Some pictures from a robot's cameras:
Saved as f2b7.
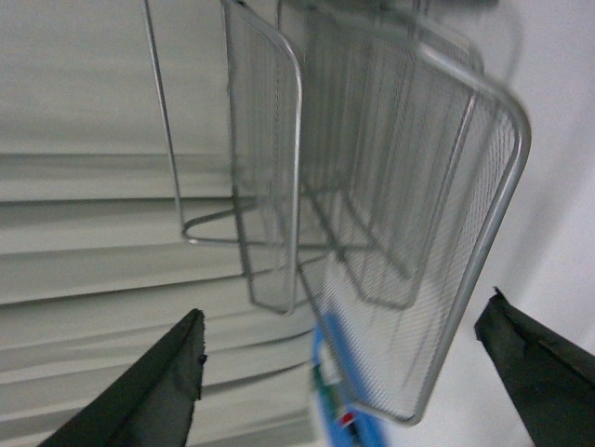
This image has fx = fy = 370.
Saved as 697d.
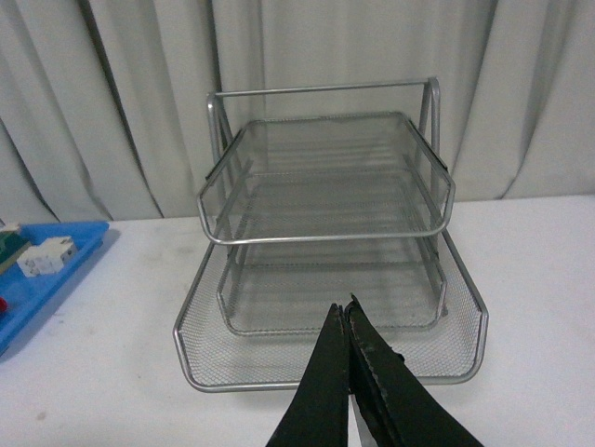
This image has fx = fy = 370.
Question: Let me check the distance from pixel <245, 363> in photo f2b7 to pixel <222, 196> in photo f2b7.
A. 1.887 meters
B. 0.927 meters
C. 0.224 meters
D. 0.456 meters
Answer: D. 0.456 meters

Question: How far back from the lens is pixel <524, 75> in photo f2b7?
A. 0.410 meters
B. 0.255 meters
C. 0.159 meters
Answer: B. 0.255 meters

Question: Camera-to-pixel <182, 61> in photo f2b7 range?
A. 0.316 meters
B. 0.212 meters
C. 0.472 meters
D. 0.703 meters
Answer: C. 0.472 meters

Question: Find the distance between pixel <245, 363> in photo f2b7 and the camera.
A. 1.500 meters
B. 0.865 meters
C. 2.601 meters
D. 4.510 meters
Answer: B. 0.865 meters

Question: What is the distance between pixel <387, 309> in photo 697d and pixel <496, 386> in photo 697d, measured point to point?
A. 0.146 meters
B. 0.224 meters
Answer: A. 0.146 meters

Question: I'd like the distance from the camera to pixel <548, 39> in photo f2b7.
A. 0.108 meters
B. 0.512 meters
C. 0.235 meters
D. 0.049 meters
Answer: C. 0.235 meters

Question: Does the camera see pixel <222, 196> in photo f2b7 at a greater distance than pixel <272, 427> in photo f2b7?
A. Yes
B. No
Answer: B. No

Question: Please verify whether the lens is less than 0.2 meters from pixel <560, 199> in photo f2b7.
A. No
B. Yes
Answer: A. No

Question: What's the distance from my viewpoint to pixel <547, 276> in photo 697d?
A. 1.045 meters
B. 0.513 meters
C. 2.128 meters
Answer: B. 0.513 meters

